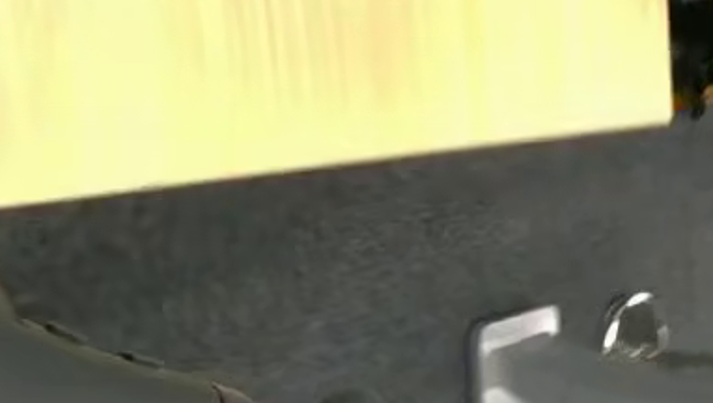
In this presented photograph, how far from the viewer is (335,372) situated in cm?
149.4

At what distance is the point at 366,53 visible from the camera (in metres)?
0.427

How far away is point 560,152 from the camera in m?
1.935

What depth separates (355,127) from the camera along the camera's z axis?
1.386 ft

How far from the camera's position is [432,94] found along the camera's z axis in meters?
0.458

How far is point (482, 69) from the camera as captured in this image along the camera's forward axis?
1.593ft
